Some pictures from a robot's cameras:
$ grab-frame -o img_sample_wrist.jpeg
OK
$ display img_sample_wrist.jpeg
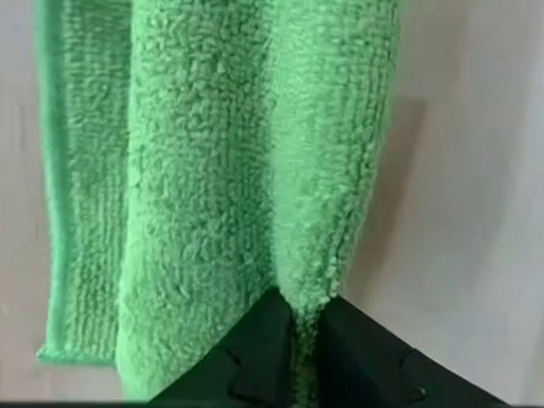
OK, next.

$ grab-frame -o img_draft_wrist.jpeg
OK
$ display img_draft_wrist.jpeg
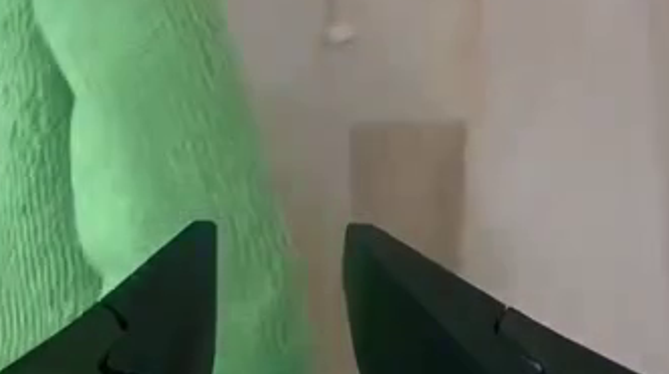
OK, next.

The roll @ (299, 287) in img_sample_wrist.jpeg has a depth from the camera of 9.6 centimeters.
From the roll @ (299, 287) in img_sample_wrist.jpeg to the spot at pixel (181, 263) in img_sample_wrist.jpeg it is 2.6 centimeters.
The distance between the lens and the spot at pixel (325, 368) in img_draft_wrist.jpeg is 14.9 centimeters.
